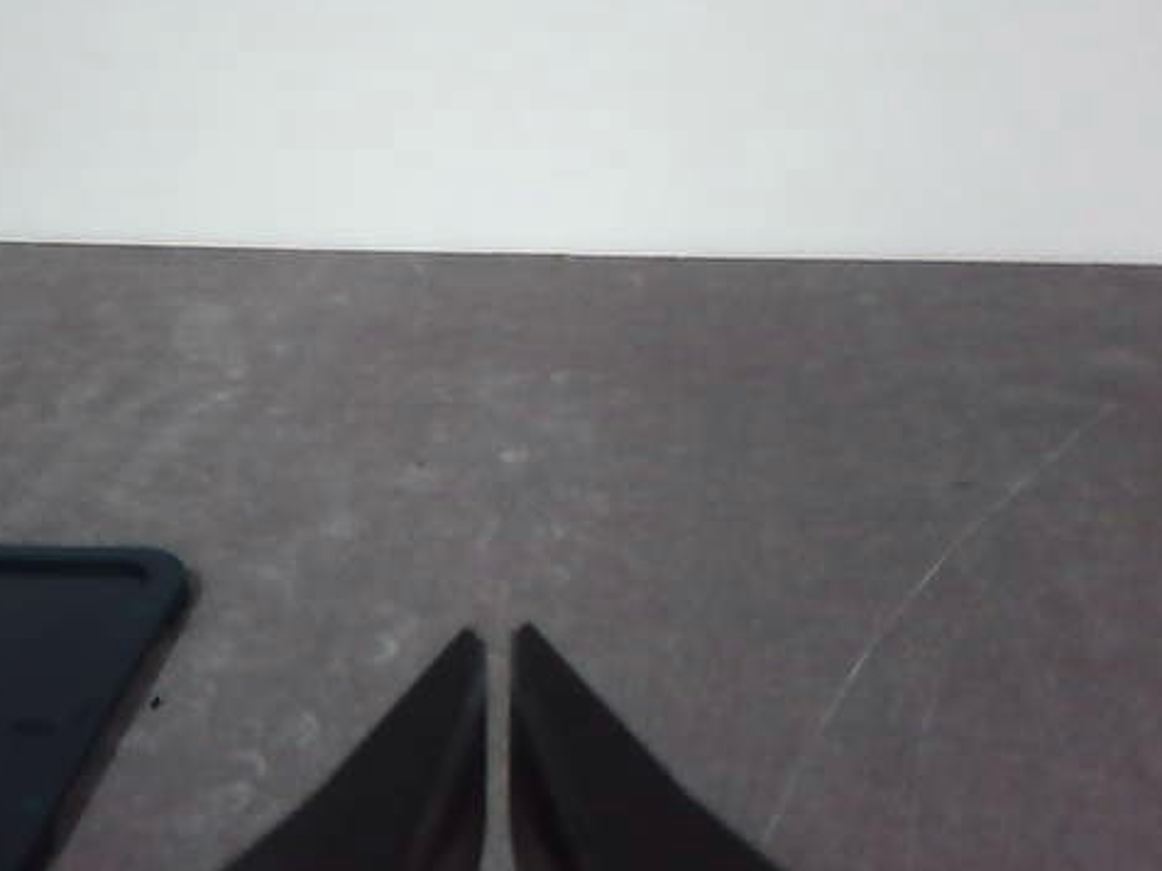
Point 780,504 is 0.00m above the tabletop.
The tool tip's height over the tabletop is 0.15m.
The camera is 0.23m above the tabletop.
